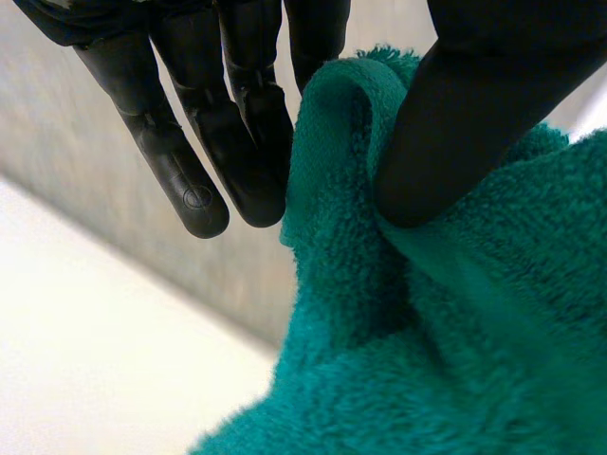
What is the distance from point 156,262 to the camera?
1.704ft

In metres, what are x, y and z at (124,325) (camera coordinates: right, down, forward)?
(-0.204, 0.108, 0.421)

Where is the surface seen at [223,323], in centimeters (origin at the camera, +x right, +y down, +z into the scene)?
(-11.5, 13.2, 52.8)

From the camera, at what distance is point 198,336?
0.48 metres

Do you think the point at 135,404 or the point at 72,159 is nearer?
the point at 135,404

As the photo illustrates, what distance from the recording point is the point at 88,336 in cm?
38.0

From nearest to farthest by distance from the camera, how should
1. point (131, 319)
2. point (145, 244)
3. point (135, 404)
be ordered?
point (135, 404) → point (131, 319) → point (145, 244)

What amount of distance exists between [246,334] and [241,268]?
95mm

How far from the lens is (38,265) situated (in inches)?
16.53

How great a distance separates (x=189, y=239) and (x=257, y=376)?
0.21 meters

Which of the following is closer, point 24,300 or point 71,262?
point 24,300

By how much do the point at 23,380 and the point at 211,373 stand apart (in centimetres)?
18.3

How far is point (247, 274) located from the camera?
0.52 meters

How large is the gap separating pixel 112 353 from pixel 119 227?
0.19m

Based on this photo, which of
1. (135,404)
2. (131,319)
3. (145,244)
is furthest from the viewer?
(145,244)

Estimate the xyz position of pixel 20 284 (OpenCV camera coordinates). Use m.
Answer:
(-0.295, 0.056, 0.384)

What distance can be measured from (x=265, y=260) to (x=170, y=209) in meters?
0.15

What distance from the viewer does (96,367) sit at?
1.174 ft

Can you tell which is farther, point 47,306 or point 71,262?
point 71,262

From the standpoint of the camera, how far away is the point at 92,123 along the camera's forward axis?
0.50 m

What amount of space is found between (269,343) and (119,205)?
11.27 inches

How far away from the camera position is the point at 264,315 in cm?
53.0

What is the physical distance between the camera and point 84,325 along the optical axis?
39.0 centimetres
